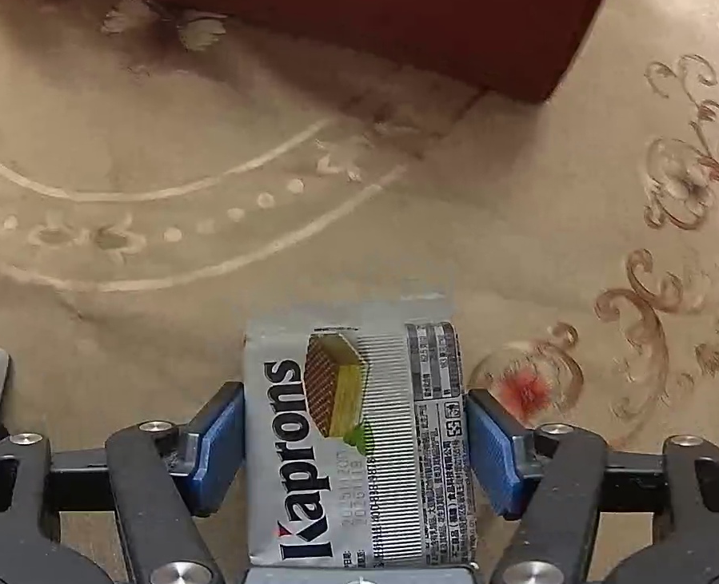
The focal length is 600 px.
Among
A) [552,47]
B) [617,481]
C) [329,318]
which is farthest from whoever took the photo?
[552,47]

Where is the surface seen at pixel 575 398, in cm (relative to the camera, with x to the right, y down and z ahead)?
(6.3, 3.2, 16.5)

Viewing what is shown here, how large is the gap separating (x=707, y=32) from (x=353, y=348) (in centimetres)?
21.7

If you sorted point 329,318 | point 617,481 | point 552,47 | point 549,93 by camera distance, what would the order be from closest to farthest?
1. point 617,481
2. point 329,318
3. point 552,47
4. point 549,93

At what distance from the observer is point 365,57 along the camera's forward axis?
0.201 m

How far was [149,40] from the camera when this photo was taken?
202mm

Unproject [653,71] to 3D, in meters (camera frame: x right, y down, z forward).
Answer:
(0.117, -0.087, 0.205)

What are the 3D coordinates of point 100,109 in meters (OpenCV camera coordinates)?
(-0.093, -0.065, 0.192)

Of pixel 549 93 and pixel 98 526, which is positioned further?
pixel 549 93

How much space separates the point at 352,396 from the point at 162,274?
77 mm

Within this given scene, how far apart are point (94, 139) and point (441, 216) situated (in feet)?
0.396

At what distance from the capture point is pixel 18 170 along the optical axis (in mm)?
183

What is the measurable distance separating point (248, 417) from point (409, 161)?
0.100 meters

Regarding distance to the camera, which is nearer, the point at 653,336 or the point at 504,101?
the point at 653,336

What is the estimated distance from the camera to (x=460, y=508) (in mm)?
125

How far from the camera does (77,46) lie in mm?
201

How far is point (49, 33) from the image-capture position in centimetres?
20.3

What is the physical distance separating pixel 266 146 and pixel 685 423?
161mm

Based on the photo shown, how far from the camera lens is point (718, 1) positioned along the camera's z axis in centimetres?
22.3

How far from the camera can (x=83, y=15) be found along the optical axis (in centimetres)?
20.6

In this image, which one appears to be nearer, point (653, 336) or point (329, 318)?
point (329, 318)

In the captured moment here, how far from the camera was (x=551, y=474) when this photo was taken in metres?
0.082

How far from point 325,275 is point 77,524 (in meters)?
0.104
